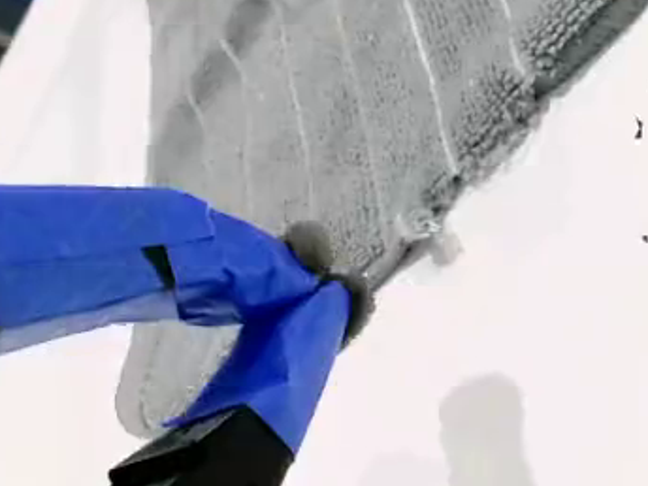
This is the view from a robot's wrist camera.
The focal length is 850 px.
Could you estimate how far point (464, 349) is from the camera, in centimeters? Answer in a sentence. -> Measured from the camera, point (464, 349) is 16.4 centimeters away.
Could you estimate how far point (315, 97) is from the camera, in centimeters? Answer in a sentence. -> Measured from the camera, point (315, 97) is 24.2 centimeters away.
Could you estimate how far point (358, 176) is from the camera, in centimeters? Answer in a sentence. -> Measured from the camera, point (358, 176) is 20.9 centimeters away.
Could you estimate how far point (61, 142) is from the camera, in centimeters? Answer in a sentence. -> Measured from the camera, point (61, 142) is 50.7 centimeters away.
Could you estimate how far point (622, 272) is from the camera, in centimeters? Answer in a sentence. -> Measured from the camera, point (622, 272) is 13.9 centimeters away.
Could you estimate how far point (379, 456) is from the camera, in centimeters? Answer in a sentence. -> Measured from the camera, point (379, 456) is 17.5 centimeters away.
